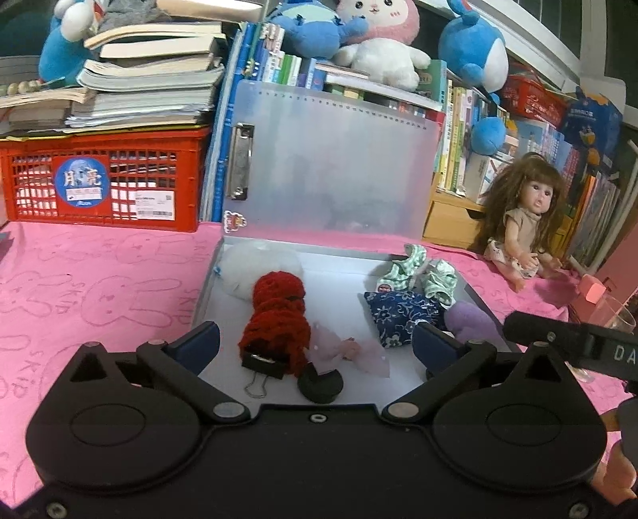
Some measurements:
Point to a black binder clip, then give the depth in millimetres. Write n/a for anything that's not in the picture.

(263, 365), 206 mm

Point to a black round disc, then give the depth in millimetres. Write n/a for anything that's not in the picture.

(321, 383), 204 mm

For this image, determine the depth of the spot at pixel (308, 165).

~408 mm

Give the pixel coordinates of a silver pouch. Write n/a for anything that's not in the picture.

n/a

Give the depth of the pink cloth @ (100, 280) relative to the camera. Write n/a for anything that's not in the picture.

~261 mm

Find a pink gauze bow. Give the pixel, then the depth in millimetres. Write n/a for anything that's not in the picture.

(351, 353), 229 mm

